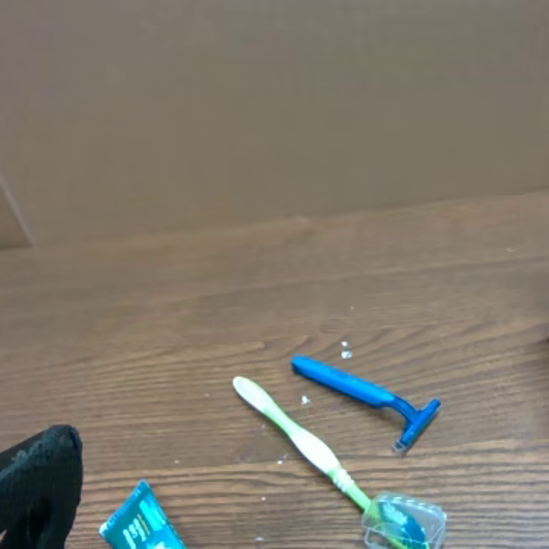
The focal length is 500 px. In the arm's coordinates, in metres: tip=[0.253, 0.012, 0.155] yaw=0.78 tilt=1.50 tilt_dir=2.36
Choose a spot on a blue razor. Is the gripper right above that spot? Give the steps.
Blue razor: at (316, 371)
Spot straight below the gripper: below the picture
Error right in the picture ~ -0.027 m
Error up in the picture ~ 0.205 m
Picture right, in the arm's axes = (cos(yaw), sin(yaw)) = (cos(0.78), sin(0.78)) = (0.711, 0.703)
Picture up, in the arm's axes = (-sin(yaw), cos(yaw)) = (-0.703, 0.711)
Move = error right * picture right + error up * picture up = -0.027 * (0.711, 0.703) + 0.205 * (-0.703, 0.711) = (-0.163, 0.127) m
Goal = tip + move = (0.253, 0.012) + (-0.163, 0.127) = (0.090, 0.139) m
Distance to move = sqrt((-0.163)**2 + 0.127**2) = 0.207 m
Lined up (within 0.02 m)? 0.207 >= 0.02, so no
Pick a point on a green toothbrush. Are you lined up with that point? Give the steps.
Green toothbrush: at (316, 450)
Spot straight below the gripper: below the picture
Error right in the picture ~ -0.025 m
Error up in the picture ~ 0.137 m
Picture right, in the arm's axes = (cos(yaw), sin(yaw)) = (cos(0.78), sin(0.78)) = (0.711, 0.703)
Picture up, in the arm's axes = (-sin(yaw), cos(yaw)) = (-0.703, 0.711)
Move = error right * picture right + error up * picture up = -0.025 * (0.711, 0.703) + 0.137 * (-0.703, 0.711) = (-0.114, 0.080) m
Goal = tip + move = (0.253, 0.012) + (-0.114, 0.080) = (0.139, 0.092) m
Distance to move = sqrt((-0.114)**2 + 0.080**2) = 0.139 m
Lined up (within 0.02 m)? 0.139 >= 0.02, so no
